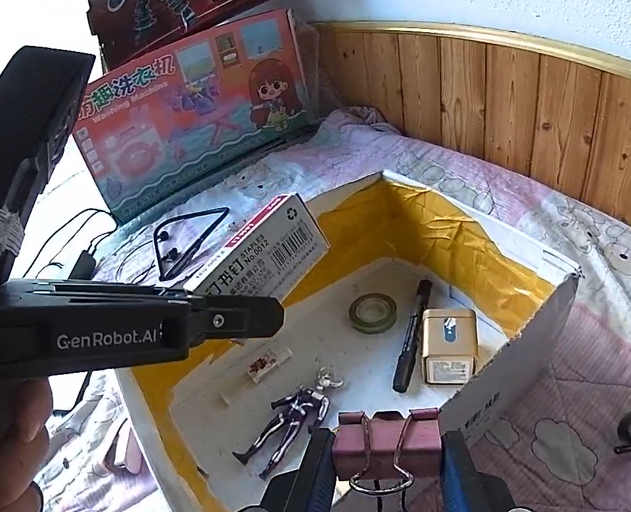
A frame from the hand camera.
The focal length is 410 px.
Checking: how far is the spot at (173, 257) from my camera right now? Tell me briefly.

It's 0.575m away.

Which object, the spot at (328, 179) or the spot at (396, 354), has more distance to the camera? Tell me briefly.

It would be the spot at (328, 179).

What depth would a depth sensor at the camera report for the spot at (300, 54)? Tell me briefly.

Maybe 0.804m.

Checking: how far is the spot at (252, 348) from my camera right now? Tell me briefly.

It's roughly 0.393m from the lens.

